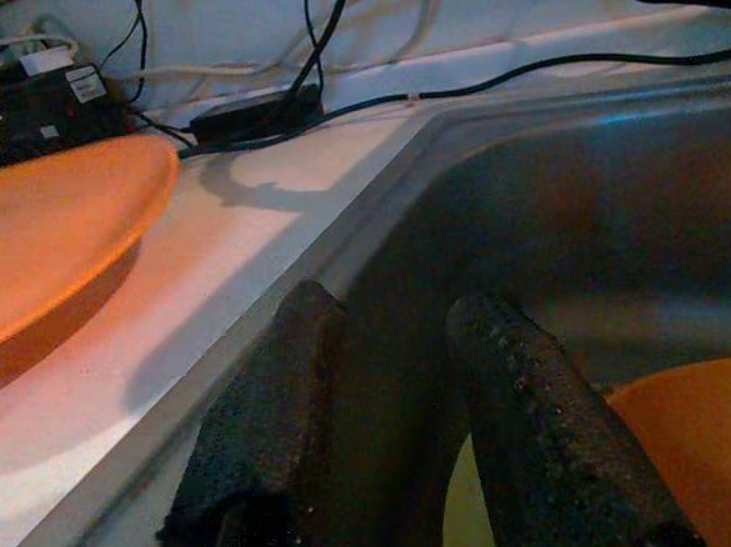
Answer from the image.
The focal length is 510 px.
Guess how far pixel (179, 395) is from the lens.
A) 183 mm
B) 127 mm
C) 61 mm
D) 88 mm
A
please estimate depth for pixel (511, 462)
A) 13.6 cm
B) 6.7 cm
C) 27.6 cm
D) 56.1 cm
B
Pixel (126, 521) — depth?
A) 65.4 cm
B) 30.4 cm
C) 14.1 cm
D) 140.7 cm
C
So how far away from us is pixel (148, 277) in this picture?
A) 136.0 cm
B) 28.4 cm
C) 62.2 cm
B
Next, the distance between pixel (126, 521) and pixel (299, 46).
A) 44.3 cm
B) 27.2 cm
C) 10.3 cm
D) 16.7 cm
A
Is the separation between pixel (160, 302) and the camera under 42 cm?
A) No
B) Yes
B
